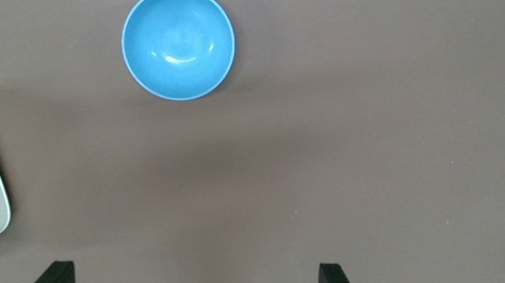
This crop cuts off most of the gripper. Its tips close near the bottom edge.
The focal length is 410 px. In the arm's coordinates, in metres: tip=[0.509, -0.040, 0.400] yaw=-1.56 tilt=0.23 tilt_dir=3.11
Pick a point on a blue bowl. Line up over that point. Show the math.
Blue bowl: pixel (177, 34)
Where the gripper would land: (218, 78)
Offset right in the picture ≈ -0.052 m
Offset up in the picture ≈ 0.049 m
Picture right, in the arm's axes = (cos(yaw), sin(yaw)) = (cos(-1.56), sin(-1.56)) = (0.011, -1.000)
Picture up, in the arm's axes = (-sin(yaw), cos(yaw)) = (1.000, 0.011)
Move = offset right × picture right + offset up × picture up = -0.052 × (0.011, -1.000) + 0.049 × (1.000, 0.011) = (0.048, 0.053) m
Target = tip + move = (0.509, -0.040) + (0.048, 0.053) = (0.557, 0.013) m
Distance to move = √(0.048² + 0.053²) = 0.072 m
Lined up before moving (within 0.02 m)? 0.072 ≥ 0.02, so no
